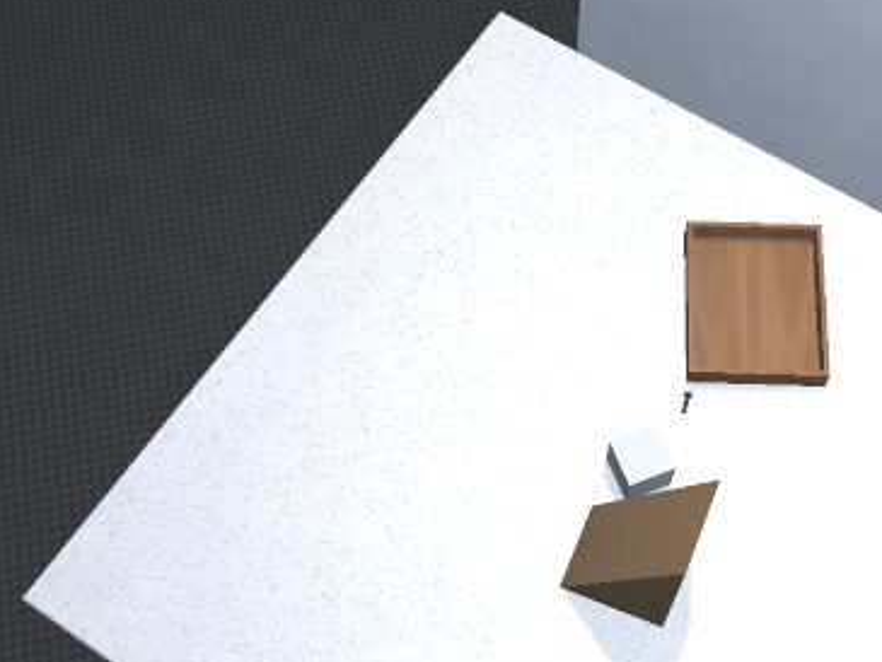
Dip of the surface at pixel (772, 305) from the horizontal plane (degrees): 0
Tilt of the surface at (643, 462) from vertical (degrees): 89
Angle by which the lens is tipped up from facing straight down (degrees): 26
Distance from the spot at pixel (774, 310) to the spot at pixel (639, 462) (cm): 20.4
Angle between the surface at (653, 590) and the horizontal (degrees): 90
